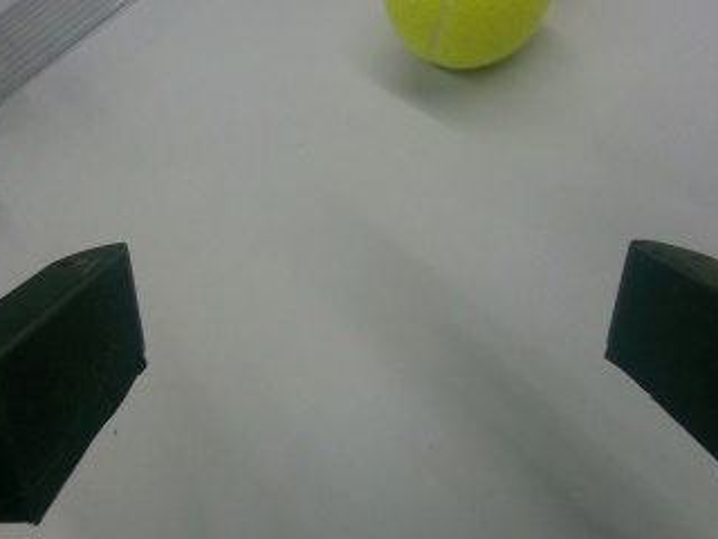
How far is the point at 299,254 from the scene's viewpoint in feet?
0.627

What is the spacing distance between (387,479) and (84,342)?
0.106 metres

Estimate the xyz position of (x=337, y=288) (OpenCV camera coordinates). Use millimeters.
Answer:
(-8, 7, 180)

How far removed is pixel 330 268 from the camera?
0.607 ft

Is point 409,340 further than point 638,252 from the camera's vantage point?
Yes

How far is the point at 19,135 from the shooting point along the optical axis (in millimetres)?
269

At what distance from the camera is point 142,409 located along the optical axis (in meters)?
0.176

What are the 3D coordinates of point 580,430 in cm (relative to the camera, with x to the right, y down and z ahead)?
(6.3, 4.6, 14.2)

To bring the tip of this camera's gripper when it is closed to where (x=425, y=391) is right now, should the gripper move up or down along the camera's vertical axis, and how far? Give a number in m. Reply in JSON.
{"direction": "down", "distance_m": 0.033}

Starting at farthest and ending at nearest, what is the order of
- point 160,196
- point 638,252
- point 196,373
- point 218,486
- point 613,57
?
point 160,196 → point 613,57 → point 196,373 → point 218,486 → point 638,252

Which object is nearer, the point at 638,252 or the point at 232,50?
the point at 638,252

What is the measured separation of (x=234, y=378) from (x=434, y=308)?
75 mm

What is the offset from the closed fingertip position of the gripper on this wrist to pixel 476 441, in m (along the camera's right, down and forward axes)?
(0.031, 0.045, 0.034)

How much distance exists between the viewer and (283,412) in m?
0.164

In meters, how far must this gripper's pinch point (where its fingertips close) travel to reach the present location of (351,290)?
0.067

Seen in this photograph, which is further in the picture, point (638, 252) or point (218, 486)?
point (218, 486)

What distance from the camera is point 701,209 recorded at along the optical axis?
163 mm

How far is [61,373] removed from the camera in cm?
6.5

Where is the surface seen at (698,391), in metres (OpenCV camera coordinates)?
(0.052, 0.019, 0.076)

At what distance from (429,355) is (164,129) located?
6.98 inches

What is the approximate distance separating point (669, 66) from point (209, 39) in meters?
0.223

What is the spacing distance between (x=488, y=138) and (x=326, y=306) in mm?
93

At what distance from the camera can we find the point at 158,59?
0.272m

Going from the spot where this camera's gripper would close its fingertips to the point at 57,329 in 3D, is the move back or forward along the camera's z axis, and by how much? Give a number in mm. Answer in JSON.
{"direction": "back", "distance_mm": 48}

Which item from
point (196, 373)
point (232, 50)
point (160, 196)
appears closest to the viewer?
point (196, 373)

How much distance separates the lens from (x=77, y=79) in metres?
0.281
